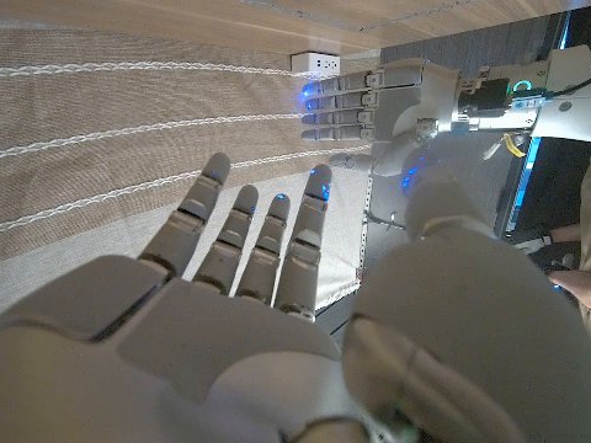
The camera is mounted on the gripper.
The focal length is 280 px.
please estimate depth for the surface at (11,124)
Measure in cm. approx. 41.6 centimetres
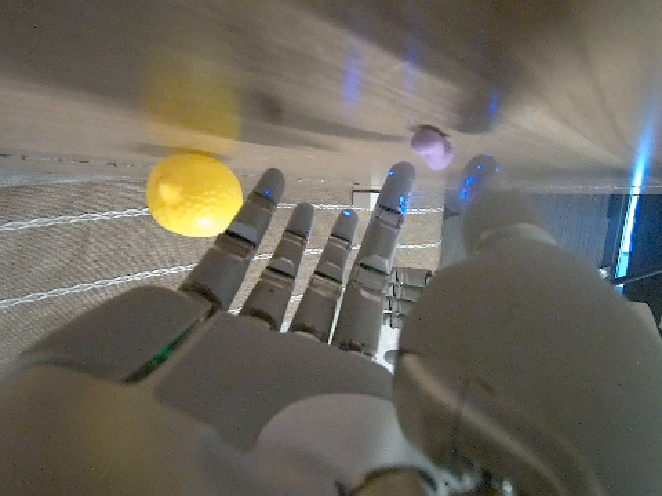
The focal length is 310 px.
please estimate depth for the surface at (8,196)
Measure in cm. approx. 45.0 centimetres
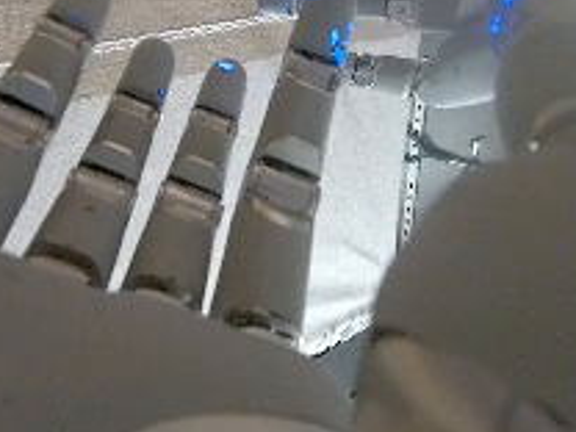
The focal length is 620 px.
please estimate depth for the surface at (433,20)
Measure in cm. approx. 36.4 centimetres
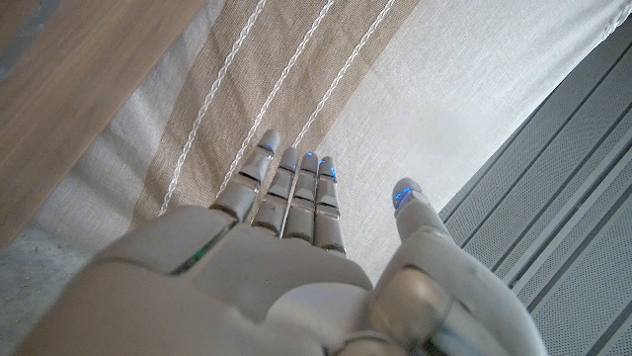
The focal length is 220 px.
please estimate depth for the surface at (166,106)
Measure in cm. approx. 45.6 centimetres
